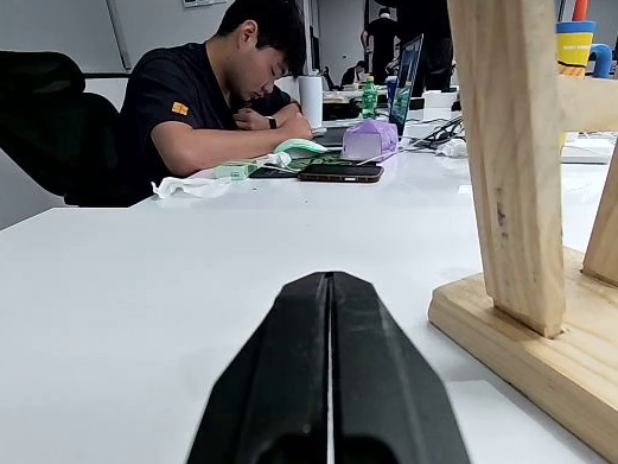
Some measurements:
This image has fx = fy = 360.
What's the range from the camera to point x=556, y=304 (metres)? 0.17 metres
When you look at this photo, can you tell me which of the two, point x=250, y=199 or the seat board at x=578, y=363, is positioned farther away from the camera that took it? point x=250, y=199
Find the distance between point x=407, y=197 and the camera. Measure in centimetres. 50 centimetres
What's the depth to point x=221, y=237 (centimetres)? 40 centimetres
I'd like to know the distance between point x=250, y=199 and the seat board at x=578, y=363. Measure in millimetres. 449 millimetres
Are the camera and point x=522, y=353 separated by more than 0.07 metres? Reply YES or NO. YES
